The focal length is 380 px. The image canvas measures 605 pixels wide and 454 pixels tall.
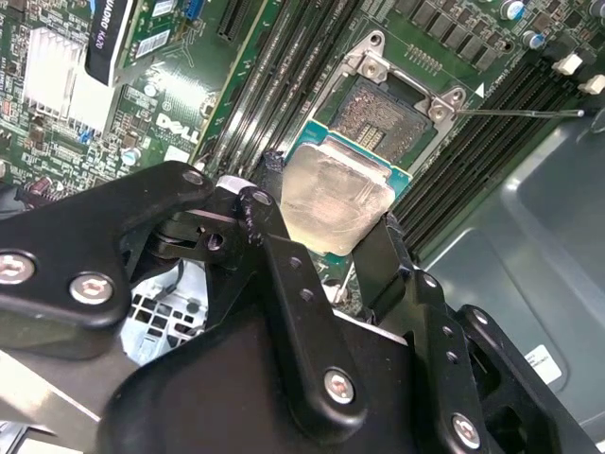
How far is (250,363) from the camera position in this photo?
6.5 centimetres

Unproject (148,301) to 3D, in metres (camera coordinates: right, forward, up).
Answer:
(-0.125, 0.309, -0.063)

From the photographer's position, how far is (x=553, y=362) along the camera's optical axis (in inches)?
6.50

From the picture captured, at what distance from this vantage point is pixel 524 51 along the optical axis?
0.633 feet

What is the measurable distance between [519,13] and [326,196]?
0.445 ft

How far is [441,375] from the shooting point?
7.7 centimetres

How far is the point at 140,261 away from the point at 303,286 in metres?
0.044

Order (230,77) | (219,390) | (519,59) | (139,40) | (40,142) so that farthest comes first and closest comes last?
(40,142), (519,59), (230,77), (139,40), (219,390)

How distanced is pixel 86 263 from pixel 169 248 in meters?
0.035

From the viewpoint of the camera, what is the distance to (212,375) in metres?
0.060

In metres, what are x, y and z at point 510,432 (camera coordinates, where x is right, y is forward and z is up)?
(0.050, 0.087, -0.049)

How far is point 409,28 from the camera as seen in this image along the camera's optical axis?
0.188 m

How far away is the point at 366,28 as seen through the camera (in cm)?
18.8

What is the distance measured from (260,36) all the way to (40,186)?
177mm

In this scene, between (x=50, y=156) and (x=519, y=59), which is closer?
(x=519, y=59)

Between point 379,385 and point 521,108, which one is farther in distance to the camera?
point 521,108

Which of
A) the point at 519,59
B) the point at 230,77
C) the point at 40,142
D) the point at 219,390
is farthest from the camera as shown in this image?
the point at 40,142

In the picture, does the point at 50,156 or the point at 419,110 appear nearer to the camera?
the point at 419,110

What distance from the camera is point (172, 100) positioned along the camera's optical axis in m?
0.212

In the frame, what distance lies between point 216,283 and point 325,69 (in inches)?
5.59

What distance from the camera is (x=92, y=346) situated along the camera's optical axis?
0.058 metres

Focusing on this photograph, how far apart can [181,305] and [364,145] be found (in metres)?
0.206

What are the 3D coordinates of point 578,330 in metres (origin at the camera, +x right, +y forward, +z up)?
(0.121, 0.162, -0.046)
